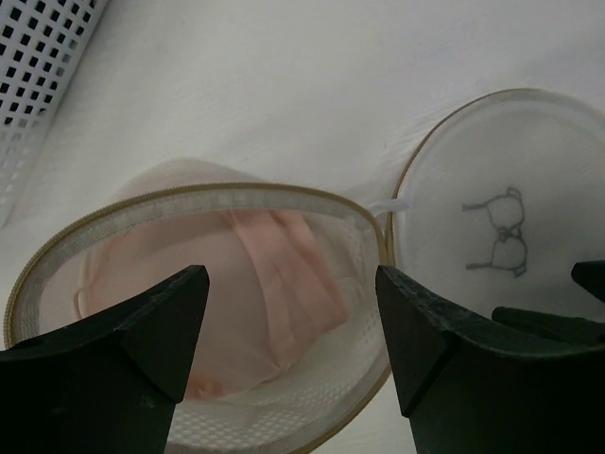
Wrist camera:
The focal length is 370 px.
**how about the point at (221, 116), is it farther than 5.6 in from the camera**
Yes.

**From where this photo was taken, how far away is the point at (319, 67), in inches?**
9.5

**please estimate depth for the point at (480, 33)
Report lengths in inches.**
8.8

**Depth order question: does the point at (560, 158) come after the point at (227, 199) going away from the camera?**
Yes.

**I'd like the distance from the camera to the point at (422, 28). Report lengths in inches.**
9.0

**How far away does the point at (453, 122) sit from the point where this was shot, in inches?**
8.9

